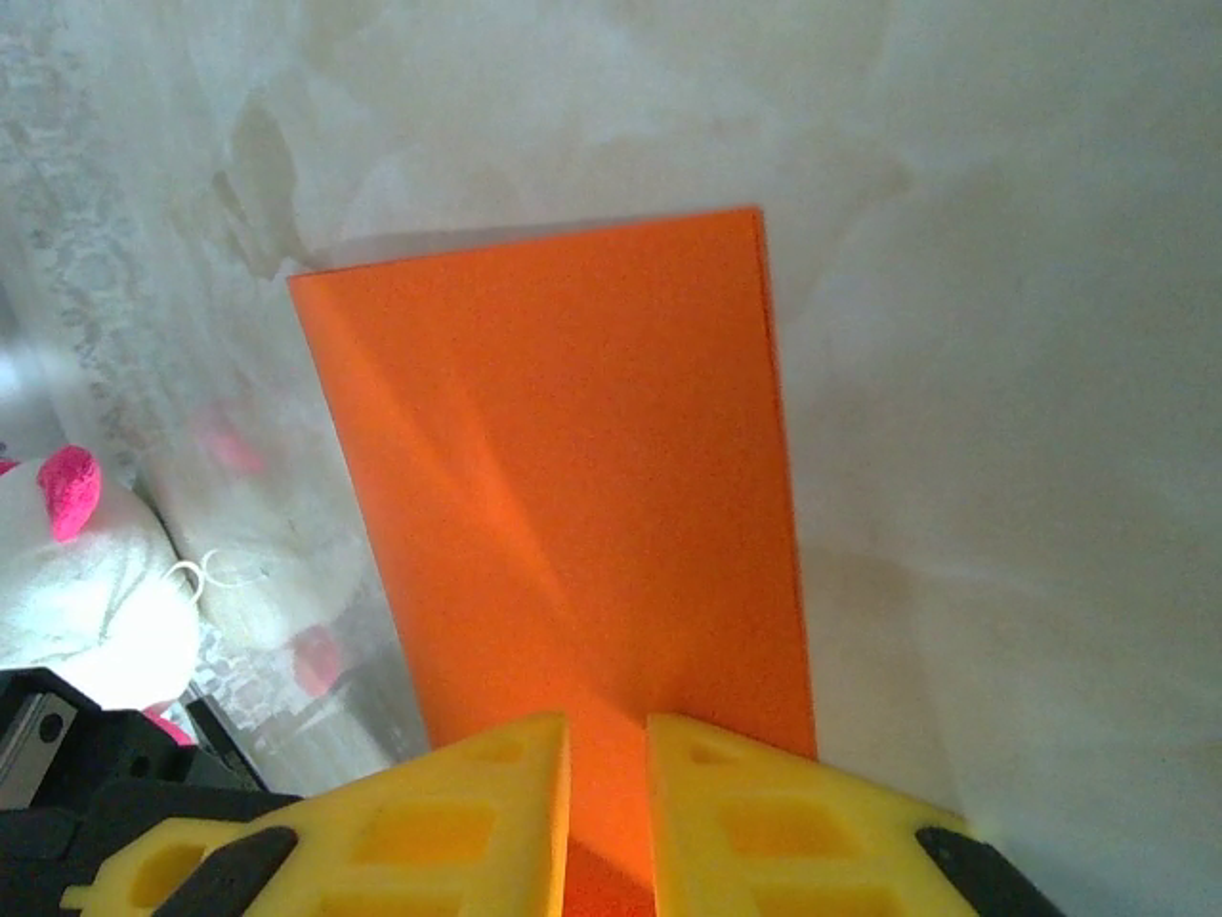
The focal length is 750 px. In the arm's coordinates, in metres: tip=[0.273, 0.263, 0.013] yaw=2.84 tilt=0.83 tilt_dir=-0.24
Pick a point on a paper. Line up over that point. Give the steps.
Paper: pixel (575, 497)
Spot straight below the gripper: (641, 732)
Offset right in the image ≈ -0.011 m
Offset up in the image ≈ 0.030 m
Image right, in the arm's axes = (cos(yaw), sin(yaw)) = (cos(2.84), sin(2.84)) = (-0.955, 0.297)
Image up, in the arm's axes = (-sin(yaw), cos(yaw)) = (-0.297, -0.955)
Move = offset right × image right + offset up × image up = -0.011 × (-0.955, 0.297) + 0.030 × (-0.297, -0.955) = (0.002, -0.032) m
Target = tip + move = (0.273, 0.263) + (0.002, -0.032) = (0.275, 0.231) m
Distance to move = √(0.002² + (-0.032)²) = 0.032 m
Already lined up (within 0.02 m)? 0.032 ≥ 0.02, so no
